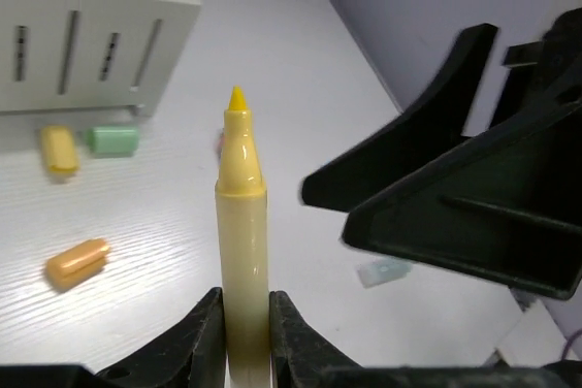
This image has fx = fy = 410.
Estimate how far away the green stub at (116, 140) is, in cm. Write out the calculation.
Actual size ~ 4.4 cm
Opposite edges: (86, 140), (138, 140)
Size in pixels = 138 - 86 = 52 px
Depth = focal length * actual size / size in pixels = 410 * 4.4 / 52 = 34.7 cm
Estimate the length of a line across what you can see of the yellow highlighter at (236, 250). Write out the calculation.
Actual size ~ 1.3 cm
Opposite edges: (220, 251), (266, 250)
Size in pixels = sqrt((266 - 220)**2 + (251 - 250)**2) = 46 px
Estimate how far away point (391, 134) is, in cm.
19.3
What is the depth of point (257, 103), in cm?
49.8
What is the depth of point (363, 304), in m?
0.454
